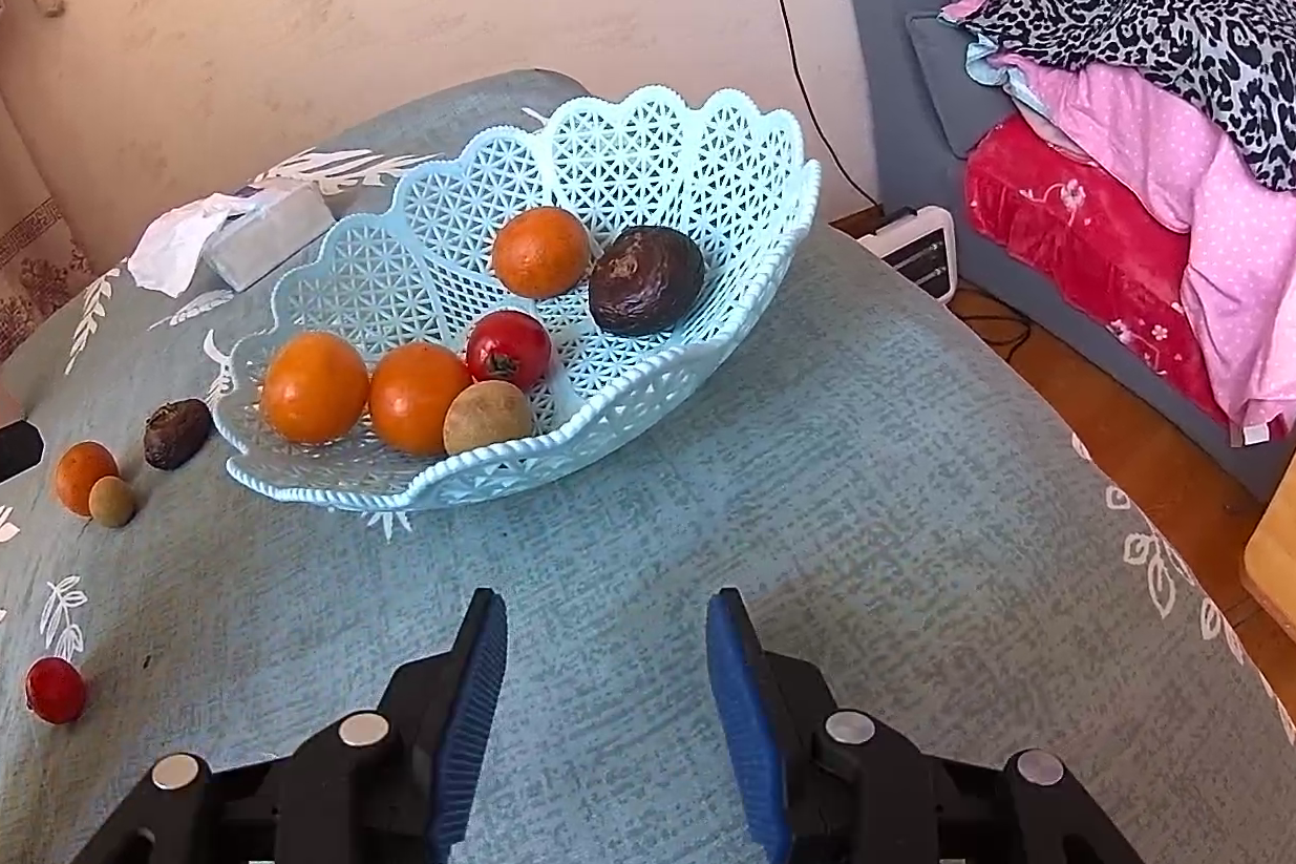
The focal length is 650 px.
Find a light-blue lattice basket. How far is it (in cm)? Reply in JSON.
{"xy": [726, 172], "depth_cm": 22.1}
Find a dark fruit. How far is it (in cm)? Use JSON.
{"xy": [645, 281], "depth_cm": 20.3}
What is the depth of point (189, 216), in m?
0.381
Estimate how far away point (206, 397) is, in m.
0.309
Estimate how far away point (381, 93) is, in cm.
99.5
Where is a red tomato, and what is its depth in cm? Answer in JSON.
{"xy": [511, 348], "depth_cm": 20.6}
